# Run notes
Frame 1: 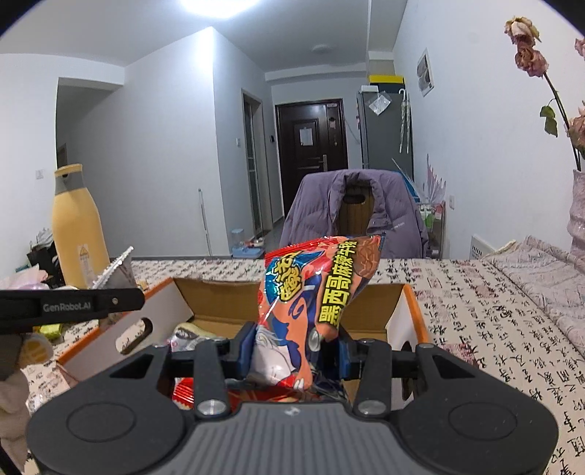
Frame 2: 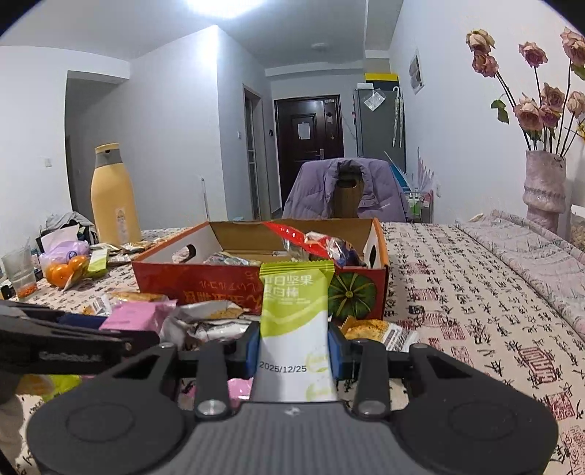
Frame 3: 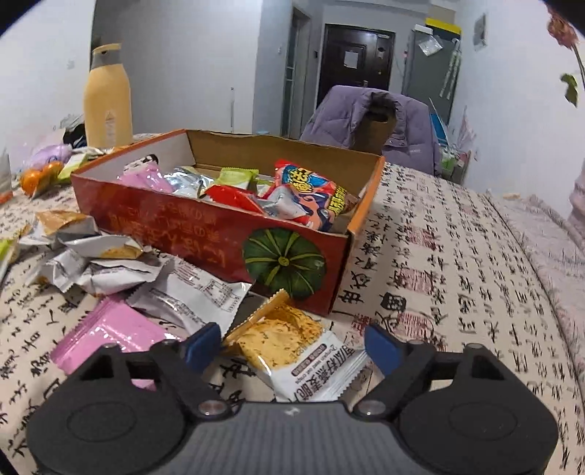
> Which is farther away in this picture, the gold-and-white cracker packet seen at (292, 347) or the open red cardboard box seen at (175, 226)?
the open red cardboard box
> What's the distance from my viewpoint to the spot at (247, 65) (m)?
2.18 metres
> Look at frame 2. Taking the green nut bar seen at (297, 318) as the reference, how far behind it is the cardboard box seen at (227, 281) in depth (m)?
0.15 metres
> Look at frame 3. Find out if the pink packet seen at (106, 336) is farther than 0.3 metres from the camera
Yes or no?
no
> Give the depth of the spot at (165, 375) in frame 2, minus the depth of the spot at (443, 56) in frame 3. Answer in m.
-1.77 metres
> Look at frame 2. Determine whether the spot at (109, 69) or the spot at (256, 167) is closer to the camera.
the spot at (109, 69)
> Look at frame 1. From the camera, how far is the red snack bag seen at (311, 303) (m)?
0.12 metres
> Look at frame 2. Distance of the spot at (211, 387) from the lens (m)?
0.06 metres
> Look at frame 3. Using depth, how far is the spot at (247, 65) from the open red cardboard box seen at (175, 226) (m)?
2.82 metres
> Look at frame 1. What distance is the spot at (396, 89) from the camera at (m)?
2.39 metres
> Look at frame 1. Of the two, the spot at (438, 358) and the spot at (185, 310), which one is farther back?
the spot at (185, 310)
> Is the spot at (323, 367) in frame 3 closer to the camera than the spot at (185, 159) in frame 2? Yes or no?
yes
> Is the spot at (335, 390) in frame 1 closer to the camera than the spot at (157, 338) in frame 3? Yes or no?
yes
